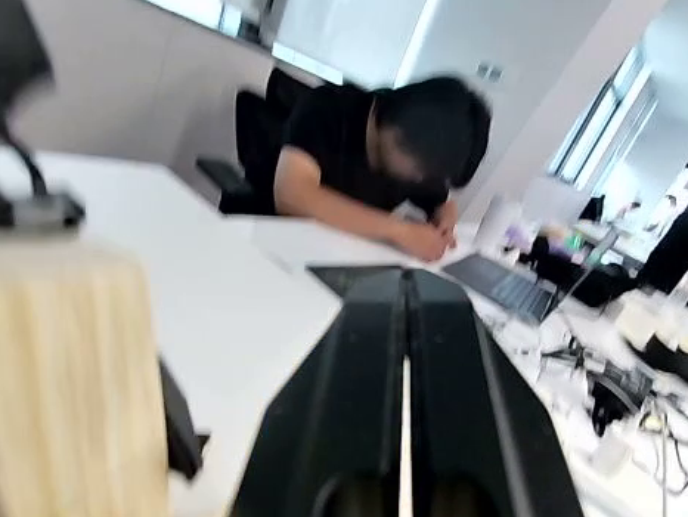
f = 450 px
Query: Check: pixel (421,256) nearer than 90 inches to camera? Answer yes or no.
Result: Yes.
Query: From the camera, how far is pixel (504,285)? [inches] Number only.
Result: 41.0
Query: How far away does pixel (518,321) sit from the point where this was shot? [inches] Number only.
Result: 34.3
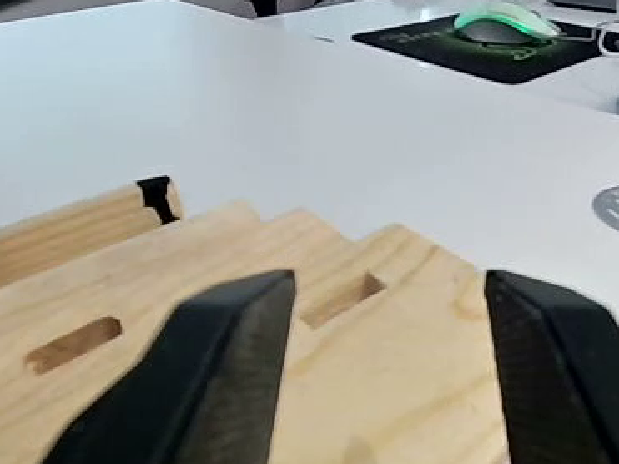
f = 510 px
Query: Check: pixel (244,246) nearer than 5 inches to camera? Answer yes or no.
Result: No.
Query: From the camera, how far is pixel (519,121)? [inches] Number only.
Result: 15.3
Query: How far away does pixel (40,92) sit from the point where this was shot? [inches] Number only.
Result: 19.0
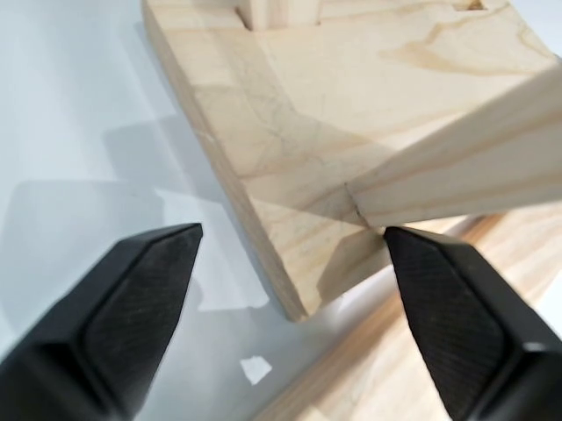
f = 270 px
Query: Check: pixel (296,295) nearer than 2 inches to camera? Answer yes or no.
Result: No.
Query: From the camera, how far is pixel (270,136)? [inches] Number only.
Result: 4.0
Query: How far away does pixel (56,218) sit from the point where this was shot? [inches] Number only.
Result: 4.2
